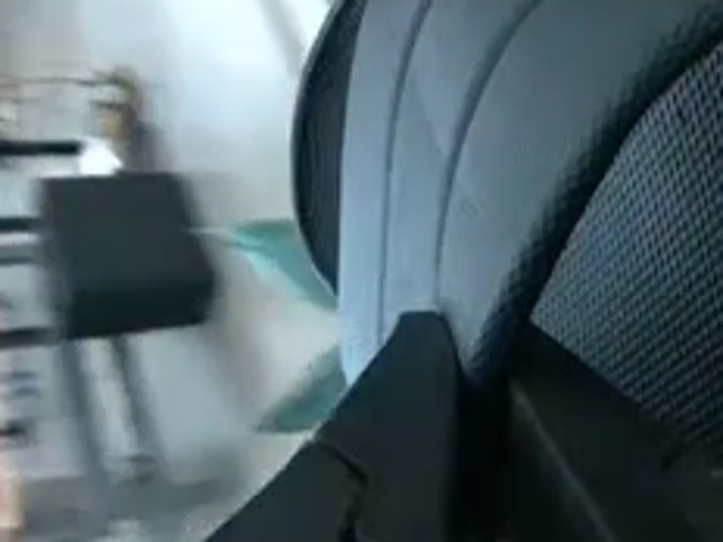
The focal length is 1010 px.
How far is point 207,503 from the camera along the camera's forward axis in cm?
376.1

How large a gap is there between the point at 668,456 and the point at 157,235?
3.877m

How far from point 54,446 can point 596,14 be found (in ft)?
12.886

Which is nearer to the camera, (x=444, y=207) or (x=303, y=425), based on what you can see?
(x=444, y=207)

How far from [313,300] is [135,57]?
4.242 meters

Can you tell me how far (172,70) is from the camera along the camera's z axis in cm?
413.6

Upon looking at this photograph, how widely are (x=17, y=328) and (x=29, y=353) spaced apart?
12.4 centimetres

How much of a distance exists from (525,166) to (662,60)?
0.055ft

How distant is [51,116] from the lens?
5.213 m

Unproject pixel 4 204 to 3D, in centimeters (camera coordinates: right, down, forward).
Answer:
(-163.8, -31.5, 467.7)

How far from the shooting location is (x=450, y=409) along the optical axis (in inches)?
3.25

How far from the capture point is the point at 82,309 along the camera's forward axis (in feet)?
12.037

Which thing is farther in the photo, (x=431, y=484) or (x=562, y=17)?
(x=562, y=17)

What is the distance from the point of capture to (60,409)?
387.4cm

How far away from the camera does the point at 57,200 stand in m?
3.830

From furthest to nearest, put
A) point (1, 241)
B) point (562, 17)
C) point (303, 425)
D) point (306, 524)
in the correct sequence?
1. point (1, 241)
2. point (303, 425)
3. point (562, 17)
4. point (306, 524)

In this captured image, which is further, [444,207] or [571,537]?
[444,207]

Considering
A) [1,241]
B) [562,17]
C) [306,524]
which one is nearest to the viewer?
[306,524]

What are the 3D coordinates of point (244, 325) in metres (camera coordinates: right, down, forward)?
(-0.411, 0.186, 3.620)

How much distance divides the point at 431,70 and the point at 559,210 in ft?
0.133

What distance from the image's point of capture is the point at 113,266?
3705mm

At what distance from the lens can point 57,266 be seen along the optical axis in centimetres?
366.0

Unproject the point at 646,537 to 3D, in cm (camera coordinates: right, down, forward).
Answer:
(1.7, 1.6, 6.3)
